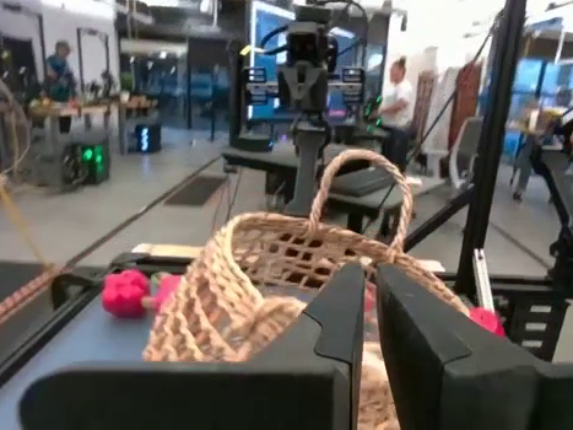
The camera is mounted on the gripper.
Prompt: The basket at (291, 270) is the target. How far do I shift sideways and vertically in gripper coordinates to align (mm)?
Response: left by 65, down by 205

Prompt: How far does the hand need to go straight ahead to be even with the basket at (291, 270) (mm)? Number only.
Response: 389

